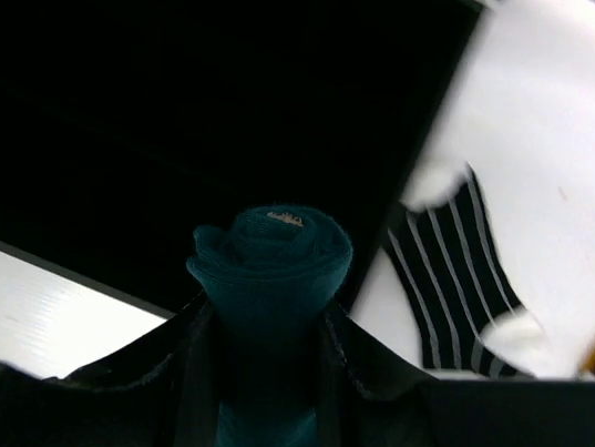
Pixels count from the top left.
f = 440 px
I want the depth gap: how far behind pixel x=380, y=371 is pixel x=83, y=268 (m)? Number only.
0.171
So how far is pixel x=211, y=306 from pixel x=535, y=85 (m)? Number only.
0.331
Distance of pixel x=547, y=351 from the lens (m)? Number only.
0.347
the depth at pixel x=211, y=306 (m)? Number only.
0.118
